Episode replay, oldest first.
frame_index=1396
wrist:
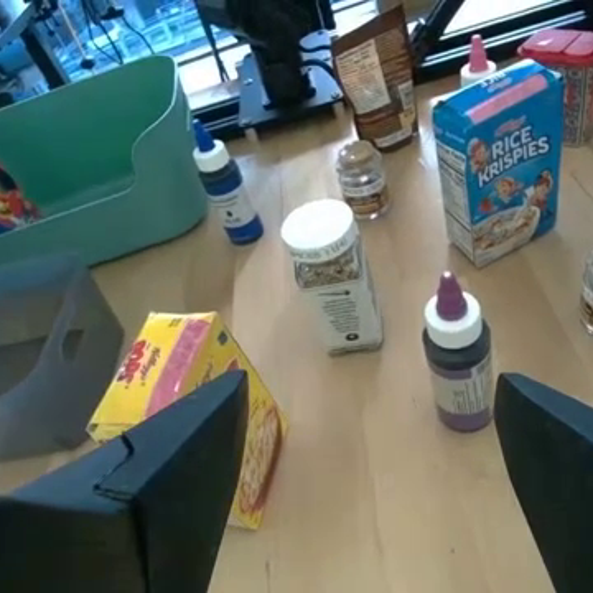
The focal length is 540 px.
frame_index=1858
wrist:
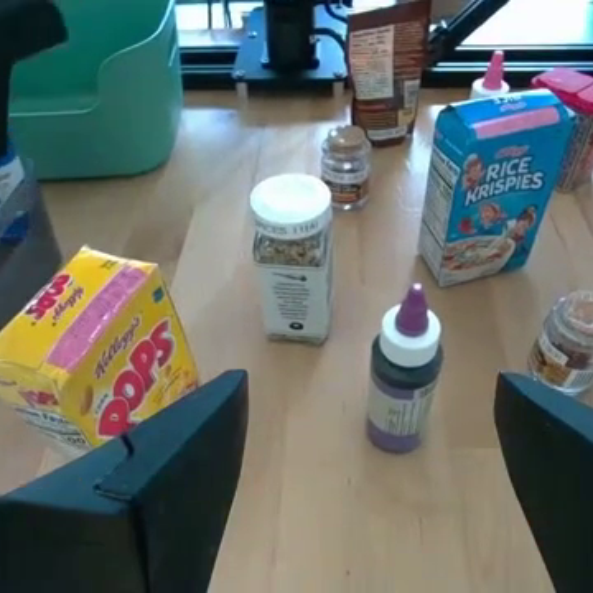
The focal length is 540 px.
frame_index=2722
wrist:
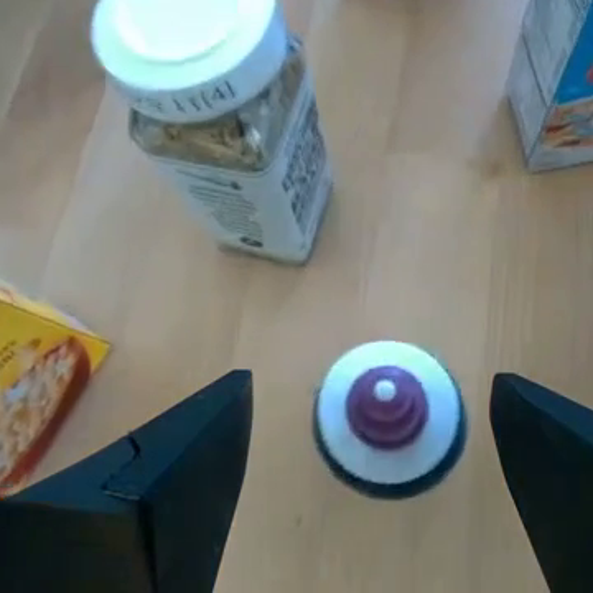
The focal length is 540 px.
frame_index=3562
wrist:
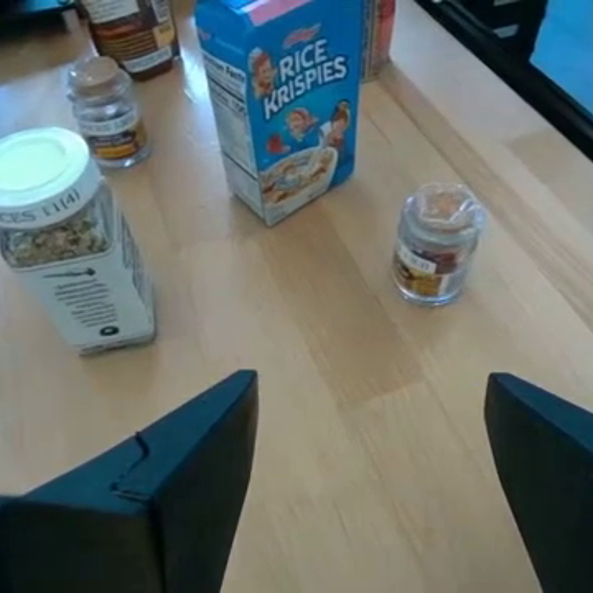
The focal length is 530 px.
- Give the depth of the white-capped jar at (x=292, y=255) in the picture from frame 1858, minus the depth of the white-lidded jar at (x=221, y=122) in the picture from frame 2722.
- 167mm
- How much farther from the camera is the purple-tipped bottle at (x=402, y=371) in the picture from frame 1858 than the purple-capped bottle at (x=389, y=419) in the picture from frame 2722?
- 159mm
